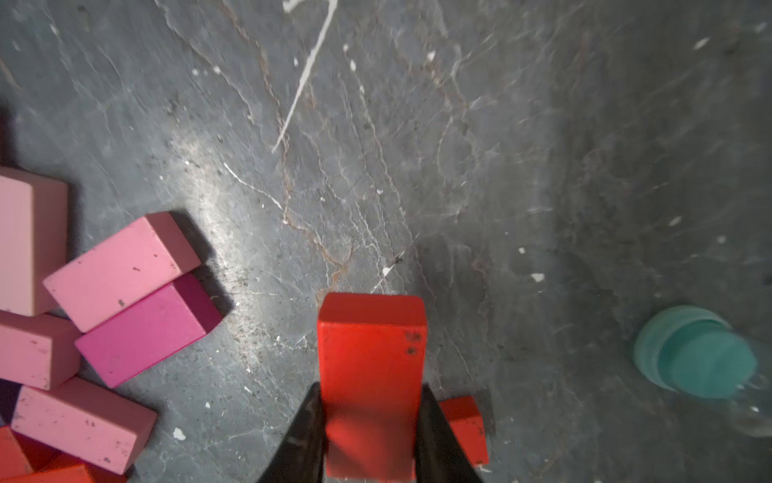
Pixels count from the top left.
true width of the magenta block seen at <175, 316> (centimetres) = 2.9
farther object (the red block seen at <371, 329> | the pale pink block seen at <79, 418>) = pale pink block
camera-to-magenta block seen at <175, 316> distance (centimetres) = 12.9
